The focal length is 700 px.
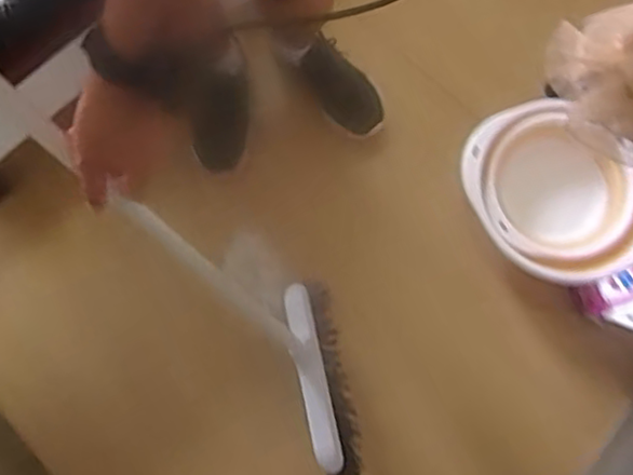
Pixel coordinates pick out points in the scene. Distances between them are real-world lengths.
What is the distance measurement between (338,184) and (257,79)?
25.0cm

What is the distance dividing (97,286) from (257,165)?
34.4 cm

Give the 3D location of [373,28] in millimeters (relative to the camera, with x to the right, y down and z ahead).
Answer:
(110, -405, 1281)

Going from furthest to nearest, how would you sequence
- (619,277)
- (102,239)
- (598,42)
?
1. (102,239)
2. (619,277)
3. (598,42)

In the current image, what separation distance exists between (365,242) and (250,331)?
25.3cm

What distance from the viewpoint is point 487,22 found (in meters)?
1.292

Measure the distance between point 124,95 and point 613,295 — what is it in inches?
31.83

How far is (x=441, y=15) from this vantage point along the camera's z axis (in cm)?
128.4

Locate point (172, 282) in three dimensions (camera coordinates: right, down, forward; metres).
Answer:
(-0.245, 0.065, 1.231)

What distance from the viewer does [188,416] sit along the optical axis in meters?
1.197

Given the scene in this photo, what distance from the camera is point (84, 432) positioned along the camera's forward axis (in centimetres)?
120.0

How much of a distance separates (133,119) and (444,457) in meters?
0.812

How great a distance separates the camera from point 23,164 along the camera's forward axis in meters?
1.202

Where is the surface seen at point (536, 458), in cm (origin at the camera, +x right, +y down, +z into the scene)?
(33.2, 31.8, 111.9)

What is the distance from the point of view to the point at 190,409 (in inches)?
47.17

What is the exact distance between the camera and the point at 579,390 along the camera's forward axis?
1.147 meters

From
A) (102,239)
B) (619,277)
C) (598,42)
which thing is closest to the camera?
(598,42)

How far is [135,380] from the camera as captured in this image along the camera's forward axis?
3.972 ft

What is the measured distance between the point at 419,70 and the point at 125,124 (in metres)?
0.835

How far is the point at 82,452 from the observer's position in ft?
3.917

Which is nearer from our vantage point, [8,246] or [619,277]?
[619,277]
